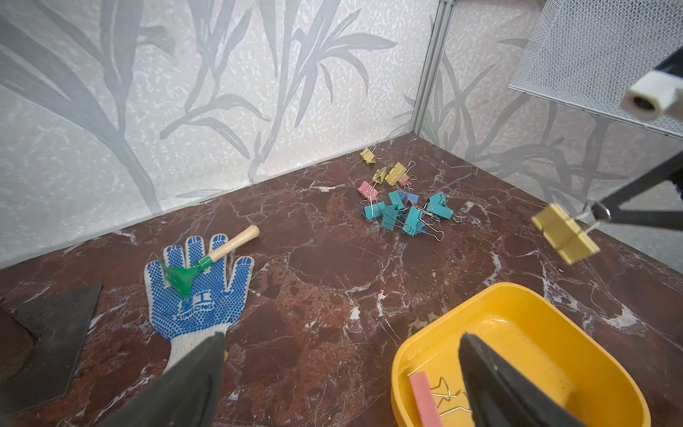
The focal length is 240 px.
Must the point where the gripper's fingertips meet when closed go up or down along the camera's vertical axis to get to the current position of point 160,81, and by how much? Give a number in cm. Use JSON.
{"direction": "up", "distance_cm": 25.6}

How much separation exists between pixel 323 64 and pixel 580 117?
60.3cm

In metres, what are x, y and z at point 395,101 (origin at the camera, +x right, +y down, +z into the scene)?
(0.181, -0.332, 0.775)

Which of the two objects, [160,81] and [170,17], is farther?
[160,81]

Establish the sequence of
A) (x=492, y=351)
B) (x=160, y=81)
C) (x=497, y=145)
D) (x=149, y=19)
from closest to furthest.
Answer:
1. (x=492, y=351)
2. (x=149, y=19)
3. (x=160, y=81)
4. (x=497, y=145)

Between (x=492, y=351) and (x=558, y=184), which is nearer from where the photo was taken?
(x=492, y=351)

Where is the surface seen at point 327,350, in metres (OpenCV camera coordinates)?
(-0.016, 0.171, 0.315)

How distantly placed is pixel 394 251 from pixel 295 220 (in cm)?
20.3

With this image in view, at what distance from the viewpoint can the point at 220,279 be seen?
1.230 feet

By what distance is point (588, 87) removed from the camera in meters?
0.50

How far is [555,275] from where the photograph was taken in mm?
429

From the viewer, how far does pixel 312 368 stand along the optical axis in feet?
0.98

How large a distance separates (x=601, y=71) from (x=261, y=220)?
0.73 metres

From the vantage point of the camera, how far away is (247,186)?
1.815 ft

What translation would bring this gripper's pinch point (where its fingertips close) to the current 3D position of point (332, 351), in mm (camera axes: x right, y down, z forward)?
(-10, 121, 219)

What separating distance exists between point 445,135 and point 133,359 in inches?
35.61

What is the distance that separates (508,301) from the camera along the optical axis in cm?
33.4

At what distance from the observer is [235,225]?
0.46 meters

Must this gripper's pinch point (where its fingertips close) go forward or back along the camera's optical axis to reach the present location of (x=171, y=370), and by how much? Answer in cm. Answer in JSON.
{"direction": "back", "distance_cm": 2.1}

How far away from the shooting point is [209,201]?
0.51 metres

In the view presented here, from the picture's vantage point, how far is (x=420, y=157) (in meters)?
0.71

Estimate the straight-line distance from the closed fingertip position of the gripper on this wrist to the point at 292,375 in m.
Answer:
0.25

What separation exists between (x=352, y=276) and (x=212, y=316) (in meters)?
0.21

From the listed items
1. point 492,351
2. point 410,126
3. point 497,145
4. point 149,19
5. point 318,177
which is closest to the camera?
point 492,351

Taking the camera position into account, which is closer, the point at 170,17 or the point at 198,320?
the point at 198,320

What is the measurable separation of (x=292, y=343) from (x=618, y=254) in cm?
64.3

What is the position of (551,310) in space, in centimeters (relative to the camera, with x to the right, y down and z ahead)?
(27.2, 11.9, 30.8)
